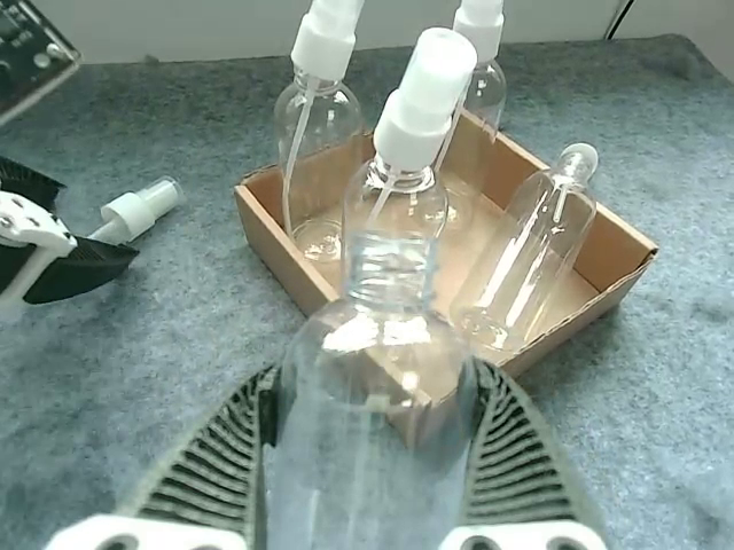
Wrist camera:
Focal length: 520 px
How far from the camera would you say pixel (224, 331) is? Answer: In this image, the depth of pixel (224, 331) is roughly 25.6cm.
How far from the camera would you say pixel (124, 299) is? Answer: In this image, the depth of pixel (124, 299) is roughly 26.5cm.
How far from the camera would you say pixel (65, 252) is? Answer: In this image, the depth of pixel (65, 252) is roughly 20.9cm.
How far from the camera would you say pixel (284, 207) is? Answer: In this image, the depth of pixel (284, 207) is roughly 26.6cm.
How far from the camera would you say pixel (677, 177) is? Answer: In this image, the depth of pixel (677, 177) is roughly 36.9cm.
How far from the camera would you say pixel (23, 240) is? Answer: In this image, the depth of pixel (23, 240) is roughly 18.8cm.
